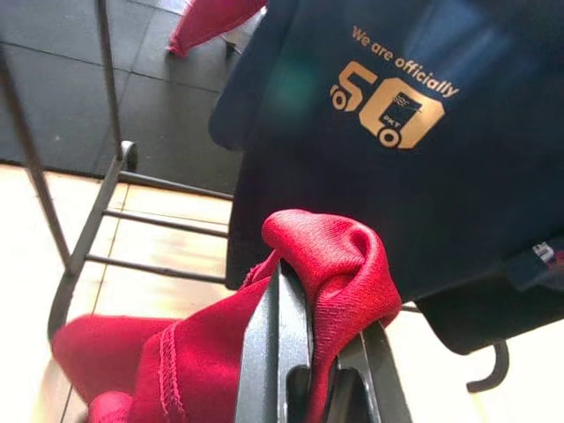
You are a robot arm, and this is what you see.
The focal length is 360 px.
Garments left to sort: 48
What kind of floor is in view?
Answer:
Pale tiles and a dark tiled area
How far is pixel (298, 300) from the red cloth @ (326, 264)?
Answer:
1.0 cm
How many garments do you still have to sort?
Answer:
I still have 48 garments to sort.
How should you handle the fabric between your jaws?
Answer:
Grip firmly and lift slowly, avoiding snags
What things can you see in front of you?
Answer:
Red fabric, dark printed fabric, metal rack
